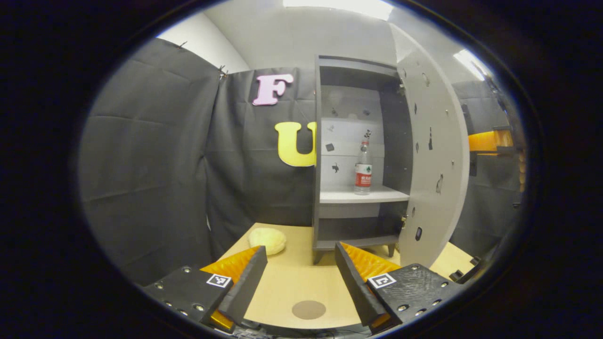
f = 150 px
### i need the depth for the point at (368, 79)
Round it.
0.18 m.

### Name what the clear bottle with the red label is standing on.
A white shelf inside the cabinet.

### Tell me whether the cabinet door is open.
Yes, it is open.

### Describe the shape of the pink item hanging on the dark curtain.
It is shaped like the capital letter F.

